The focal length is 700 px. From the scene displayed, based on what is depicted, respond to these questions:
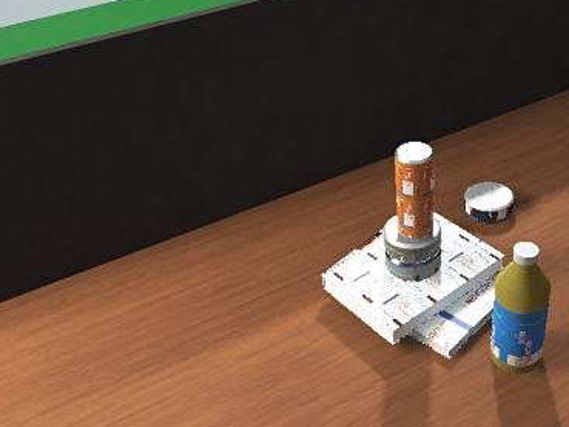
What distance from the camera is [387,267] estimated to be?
1037mm

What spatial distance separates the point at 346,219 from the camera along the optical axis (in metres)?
1.24

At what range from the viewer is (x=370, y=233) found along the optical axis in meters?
1.20

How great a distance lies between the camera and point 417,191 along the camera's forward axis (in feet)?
3.07

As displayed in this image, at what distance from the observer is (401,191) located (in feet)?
3.11

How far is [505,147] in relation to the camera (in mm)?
1358

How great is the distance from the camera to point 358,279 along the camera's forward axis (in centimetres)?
104.1

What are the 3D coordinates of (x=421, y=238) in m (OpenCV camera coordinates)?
(0.196, 0.035, 0.982)

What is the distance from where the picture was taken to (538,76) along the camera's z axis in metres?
1.45

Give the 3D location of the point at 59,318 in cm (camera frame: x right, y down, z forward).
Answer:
(-34.1, 16.1, 113.1)

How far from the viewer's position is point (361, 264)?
1067 millimetres
